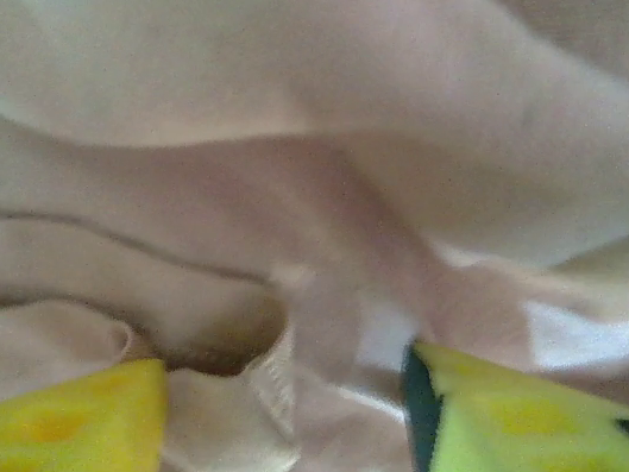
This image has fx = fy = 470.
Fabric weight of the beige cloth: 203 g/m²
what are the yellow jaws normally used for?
gripping and picking things up

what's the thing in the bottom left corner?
a yellow gripper finger

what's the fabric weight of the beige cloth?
The beige cloth's fabric weight is 203 g/m².

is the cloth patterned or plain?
It's plain, with just folds and creases and no printed pattern.

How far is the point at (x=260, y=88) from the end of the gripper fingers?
0.055 metres.

